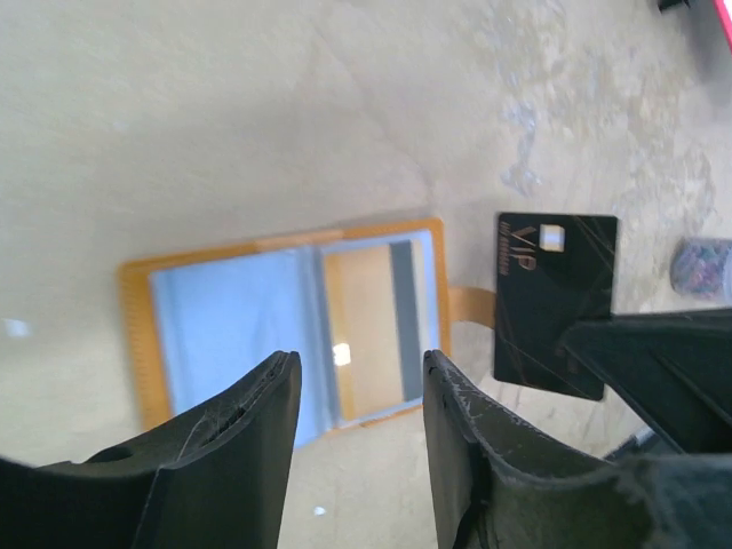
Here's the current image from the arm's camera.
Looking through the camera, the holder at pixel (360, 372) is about twenty-six centimetres away.
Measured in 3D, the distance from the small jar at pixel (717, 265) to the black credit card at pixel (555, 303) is twenty-eight centimetres.
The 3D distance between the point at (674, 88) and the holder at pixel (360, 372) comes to thirty-six centimetres.
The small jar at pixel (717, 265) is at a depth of forty centimetres.
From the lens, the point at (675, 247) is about forty-three centimetres away.
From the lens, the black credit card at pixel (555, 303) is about twenty-two centimetres away.
